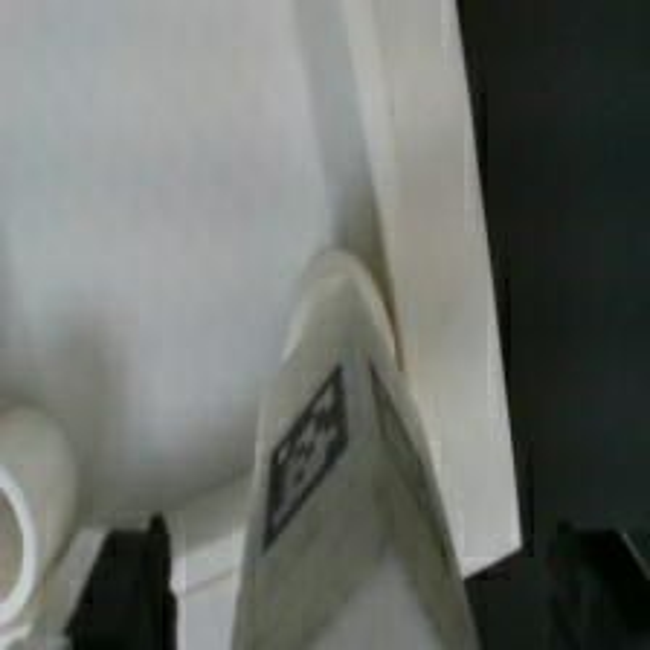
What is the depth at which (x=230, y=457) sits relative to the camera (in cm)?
16.3

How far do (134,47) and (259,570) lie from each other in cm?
11.1

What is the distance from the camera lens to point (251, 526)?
8.9 centimetres

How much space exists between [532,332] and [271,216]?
9.3 centimetres

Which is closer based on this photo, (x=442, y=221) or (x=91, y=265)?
(x=442, y=221)

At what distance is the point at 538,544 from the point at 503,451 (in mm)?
50

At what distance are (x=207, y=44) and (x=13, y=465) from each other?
0.310 feet

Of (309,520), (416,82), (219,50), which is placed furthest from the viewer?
(219,50)

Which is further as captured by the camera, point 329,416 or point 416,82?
point 416,82

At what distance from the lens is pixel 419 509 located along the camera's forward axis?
0.265 ft

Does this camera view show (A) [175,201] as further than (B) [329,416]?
Yes

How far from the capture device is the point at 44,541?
0.147 m

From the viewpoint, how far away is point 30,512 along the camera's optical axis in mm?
140

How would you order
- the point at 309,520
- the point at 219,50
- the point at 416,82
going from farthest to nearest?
the point at 219,50 > the point at 416,82 > the point at 309,520

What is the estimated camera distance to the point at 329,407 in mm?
91

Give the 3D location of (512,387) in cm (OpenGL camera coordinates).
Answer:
(6.4, -1.3, -16.3)

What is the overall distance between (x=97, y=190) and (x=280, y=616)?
11.8 cm

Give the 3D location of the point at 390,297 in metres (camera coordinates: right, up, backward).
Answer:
(0.019, 0.004, -0.141)

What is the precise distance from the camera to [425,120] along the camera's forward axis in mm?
123

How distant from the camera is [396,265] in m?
0.129

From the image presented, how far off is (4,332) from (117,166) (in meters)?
0.053

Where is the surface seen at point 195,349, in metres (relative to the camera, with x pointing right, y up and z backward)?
(-0.046, -0.006, -0.158)

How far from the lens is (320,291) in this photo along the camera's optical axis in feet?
0.425
